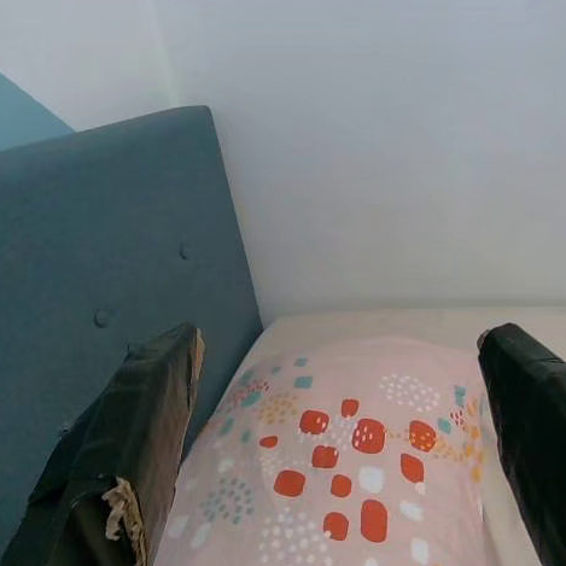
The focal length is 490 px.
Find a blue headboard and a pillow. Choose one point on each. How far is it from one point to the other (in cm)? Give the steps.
Blue headboard: at (80, 244), depth ≈ 56.0 cm
Pillow: at (334, 461), depth ≈ 45.9 cm
Difference across the image ≈ 35.2 cm
Depth difference = 56.0 - 45.9 = 10.1 cm
Total distance = sqrt(difference across the image^2 + depth difference^2) = sqrt(35.2^2 + 10.1^2) = 36.6 cm
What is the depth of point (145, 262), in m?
0.675
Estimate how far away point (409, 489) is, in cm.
43.9
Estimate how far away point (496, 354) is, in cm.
9.6
